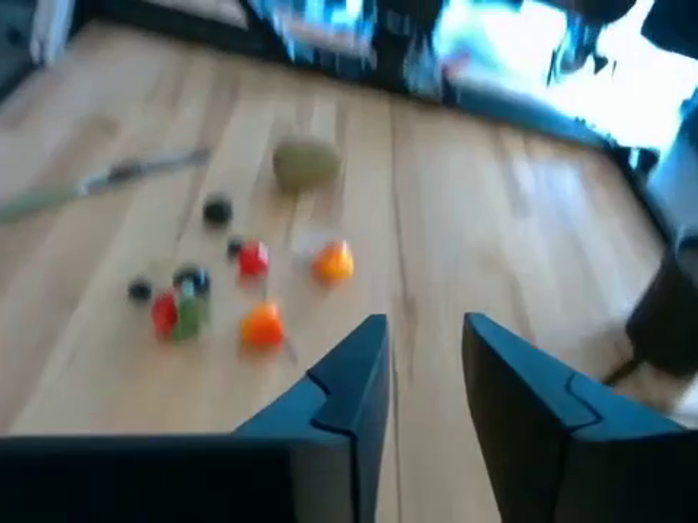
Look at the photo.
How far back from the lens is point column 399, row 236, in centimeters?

45.6cm.

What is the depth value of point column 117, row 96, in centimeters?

50.3cm.

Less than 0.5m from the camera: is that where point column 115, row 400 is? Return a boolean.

True

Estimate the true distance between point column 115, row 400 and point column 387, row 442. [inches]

6.7in.

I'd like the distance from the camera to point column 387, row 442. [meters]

0.313m.

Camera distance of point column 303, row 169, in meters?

0.448m.

